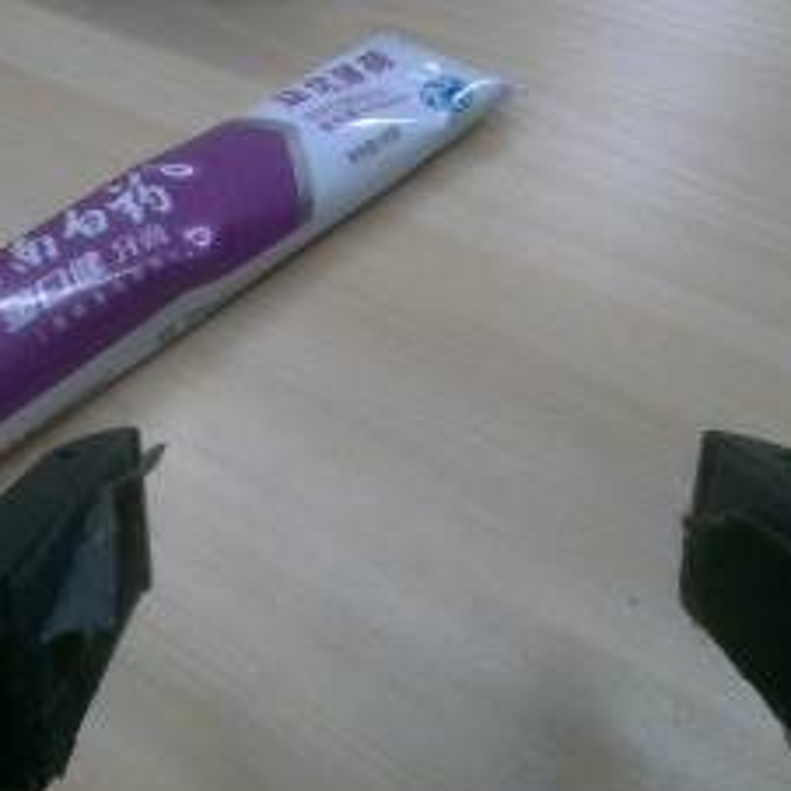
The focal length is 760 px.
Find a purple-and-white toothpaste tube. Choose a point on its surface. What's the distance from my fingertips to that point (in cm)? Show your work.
Where the fingertips would meet: pixel (405, 464), depth ≈ 11.2 cm
Purple-and-white toothpaste tube: pixel (47, 316), depth ≈ 13.8 cm
Forward = object depth − fingertip depth = 13.8 − 11.2 = 2.6 cm
Right of the fingertips ≈ -6.3 cm
Down from the fingertips ≈ -2.5 cm
Distance = √(forward² + right² + down²) = √(2.6² + (-6.3)² + (-2.5)²) = 7.3 cm
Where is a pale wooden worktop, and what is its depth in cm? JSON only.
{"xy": [659, 264], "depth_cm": 17.6}
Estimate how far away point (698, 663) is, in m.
0.130
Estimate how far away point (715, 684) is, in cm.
12.8
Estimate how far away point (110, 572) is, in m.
0.083
